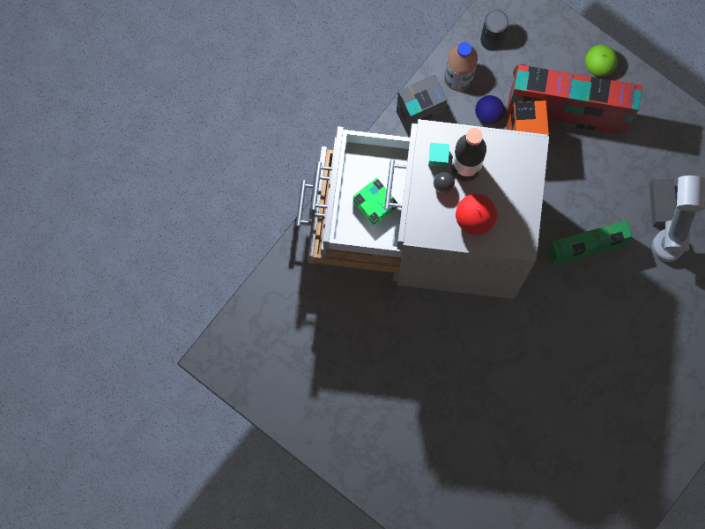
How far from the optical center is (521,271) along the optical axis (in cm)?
340.0

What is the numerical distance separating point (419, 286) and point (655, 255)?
1.756 ft

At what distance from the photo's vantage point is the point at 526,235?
328.7 cm

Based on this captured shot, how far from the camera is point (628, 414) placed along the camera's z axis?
365.2 cm

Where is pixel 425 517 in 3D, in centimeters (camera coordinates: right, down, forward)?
(15.9, 55.1, 360.7)

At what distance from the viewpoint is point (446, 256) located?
3.337 meters

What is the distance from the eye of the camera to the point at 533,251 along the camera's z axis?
10.765 ft

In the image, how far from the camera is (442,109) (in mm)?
3689

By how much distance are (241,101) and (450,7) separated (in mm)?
666

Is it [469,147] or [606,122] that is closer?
[469,147]

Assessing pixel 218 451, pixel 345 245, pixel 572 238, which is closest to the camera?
pixel 345 245

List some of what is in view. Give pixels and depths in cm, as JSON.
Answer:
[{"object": "ball", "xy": [443, 182], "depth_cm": 326.5}]

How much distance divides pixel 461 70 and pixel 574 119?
28.7 cm

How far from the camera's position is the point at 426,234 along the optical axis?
3.288m

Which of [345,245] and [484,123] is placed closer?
[345,245]

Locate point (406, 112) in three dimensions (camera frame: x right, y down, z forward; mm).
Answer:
(120, -335, 3647)

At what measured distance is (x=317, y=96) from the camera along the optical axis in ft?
15.562

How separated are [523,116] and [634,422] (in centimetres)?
71.8
